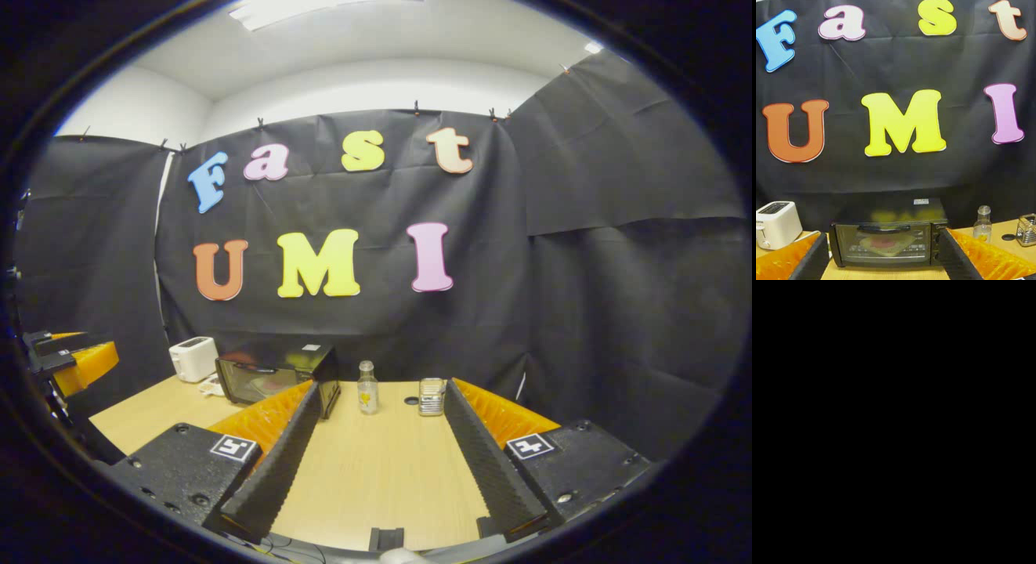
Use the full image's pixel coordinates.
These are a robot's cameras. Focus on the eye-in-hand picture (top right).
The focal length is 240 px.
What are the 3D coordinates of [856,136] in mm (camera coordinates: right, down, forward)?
(-165, -14, 968)

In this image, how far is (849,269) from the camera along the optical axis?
2.005ft

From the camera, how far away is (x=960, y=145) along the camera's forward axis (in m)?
0.97

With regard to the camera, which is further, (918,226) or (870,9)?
(870,9)

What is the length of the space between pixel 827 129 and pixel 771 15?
78.1 cm

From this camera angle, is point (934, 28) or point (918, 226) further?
point (934, 28)

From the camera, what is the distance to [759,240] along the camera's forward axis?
0.65 metres

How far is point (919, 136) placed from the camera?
97.2 centimetres

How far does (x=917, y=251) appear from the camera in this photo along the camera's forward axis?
0.59 m

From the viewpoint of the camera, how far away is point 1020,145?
953mm

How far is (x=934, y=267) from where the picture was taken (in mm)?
601

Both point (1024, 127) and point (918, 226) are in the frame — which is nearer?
point (918, 226)

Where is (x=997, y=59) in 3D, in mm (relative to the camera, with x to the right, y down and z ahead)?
(473, -416, 945)

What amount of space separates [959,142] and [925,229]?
0.51 meters

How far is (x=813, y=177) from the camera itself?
948 millimetres

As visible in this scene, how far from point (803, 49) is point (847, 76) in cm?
27.1

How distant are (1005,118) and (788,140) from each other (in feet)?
3.15
